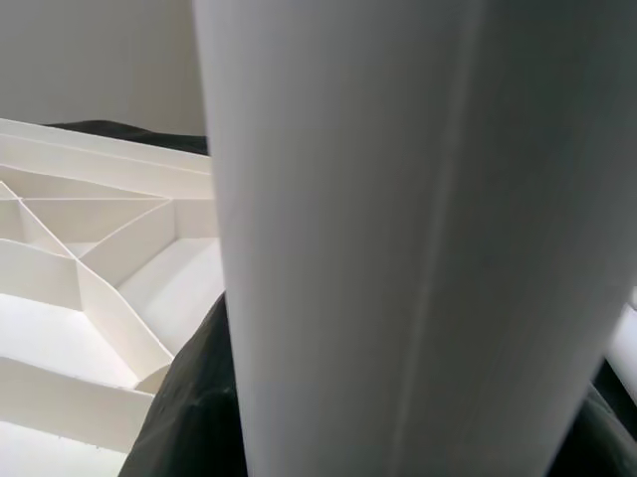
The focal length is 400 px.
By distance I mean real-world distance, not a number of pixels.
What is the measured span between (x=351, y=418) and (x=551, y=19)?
0.057 metres

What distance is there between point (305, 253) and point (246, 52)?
27mm

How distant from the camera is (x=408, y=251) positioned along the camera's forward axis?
5.0 cm

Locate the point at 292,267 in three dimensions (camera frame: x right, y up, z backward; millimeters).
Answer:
(-4, -5, -56)

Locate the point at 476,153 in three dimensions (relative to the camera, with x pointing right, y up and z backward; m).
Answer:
(0.018, 0.009, -0.046)

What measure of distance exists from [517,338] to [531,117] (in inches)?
1.17

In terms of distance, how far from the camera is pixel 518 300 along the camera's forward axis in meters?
0.053

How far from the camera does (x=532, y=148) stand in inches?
1.80

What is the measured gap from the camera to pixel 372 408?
0.060m

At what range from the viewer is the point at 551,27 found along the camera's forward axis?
0.041 meters

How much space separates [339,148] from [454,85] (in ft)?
0.046

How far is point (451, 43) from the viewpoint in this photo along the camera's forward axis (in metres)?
0.042

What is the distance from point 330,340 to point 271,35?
0.040 m

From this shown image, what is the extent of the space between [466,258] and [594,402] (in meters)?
0.042

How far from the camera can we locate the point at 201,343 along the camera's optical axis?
71mm

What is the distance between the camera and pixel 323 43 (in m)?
0.045

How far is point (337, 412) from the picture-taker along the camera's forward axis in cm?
6.2

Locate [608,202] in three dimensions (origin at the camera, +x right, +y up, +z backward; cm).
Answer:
(3.6, 0.4, -5.0)
